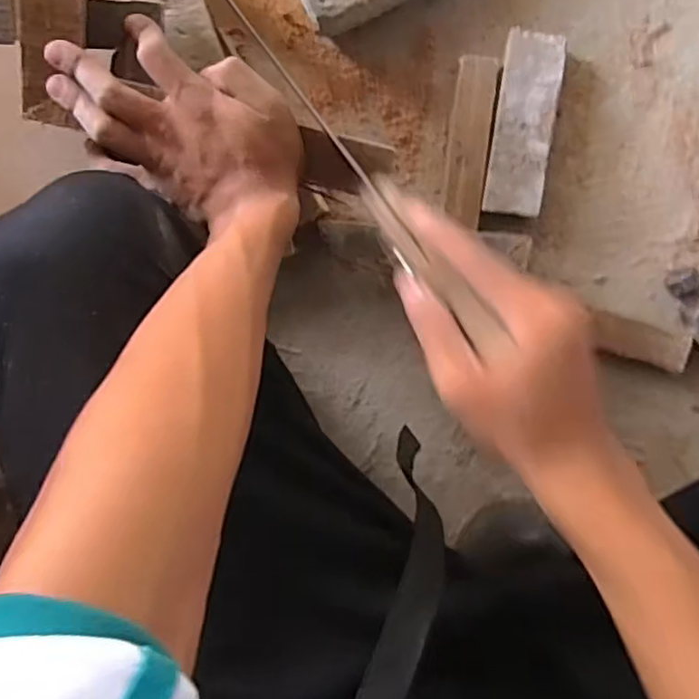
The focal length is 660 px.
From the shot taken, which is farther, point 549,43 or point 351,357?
point 351,357

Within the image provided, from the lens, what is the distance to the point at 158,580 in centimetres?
19.1

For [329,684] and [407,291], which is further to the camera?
[329,684]

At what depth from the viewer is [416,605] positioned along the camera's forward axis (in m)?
0.418

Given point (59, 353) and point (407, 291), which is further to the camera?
point (407, 291)

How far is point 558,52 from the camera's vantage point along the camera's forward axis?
604 mm

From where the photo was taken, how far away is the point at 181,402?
0.226m

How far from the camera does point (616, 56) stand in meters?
0.632

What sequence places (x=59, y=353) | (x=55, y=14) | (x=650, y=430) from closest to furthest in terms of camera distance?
1. (x=59, y=353)
2. (x=55, y=14)
3. (x=650, y=430)

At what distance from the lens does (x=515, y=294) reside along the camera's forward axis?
0.328 metres

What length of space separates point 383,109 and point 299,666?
1.608 feet

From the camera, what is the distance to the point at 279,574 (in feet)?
1.313

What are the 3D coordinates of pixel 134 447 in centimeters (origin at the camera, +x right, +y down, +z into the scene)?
(-6.8, 3.0, 20.7)

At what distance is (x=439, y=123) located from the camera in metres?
0.647

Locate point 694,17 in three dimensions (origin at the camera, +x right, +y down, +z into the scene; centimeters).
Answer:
(32.5, -31.7, 62.8)

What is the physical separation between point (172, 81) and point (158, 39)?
1.17 inches

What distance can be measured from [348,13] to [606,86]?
0.261 metres

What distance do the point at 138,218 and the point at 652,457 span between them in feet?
1.861

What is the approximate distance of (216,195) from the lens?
14.94 inches

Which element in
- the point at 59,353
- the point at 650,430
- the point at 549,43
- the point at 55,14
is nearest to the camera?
the point at 59,353

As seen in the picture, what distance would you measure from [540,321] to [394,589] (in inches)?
7.59

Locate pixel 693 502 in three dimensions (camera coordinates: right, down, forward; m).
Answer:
(0.232, 0.099, 0.510)

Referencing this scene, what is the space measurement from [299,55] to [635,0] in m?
0.326
